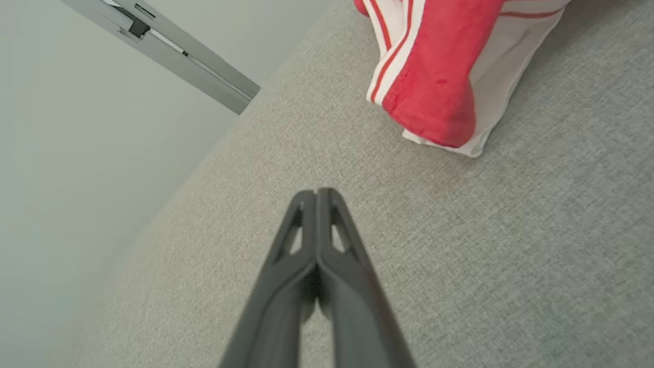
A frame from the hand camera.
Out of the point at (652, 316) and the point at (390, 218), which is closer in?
The nearer one is the point at (652, 316).
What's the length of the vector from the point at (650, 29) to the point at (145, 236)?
Just about 45.5 centimetres.
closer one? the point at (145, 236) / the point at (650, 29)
Should be the point at (650, 29).
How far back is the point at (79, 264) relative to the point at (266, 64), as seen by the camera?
It's 11.4 centimetres farther away.
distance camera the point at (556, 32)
Approximately 18.9 centimetres.
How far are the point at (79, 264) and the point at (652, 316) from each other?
Around 91.7 centimetres, point to point.
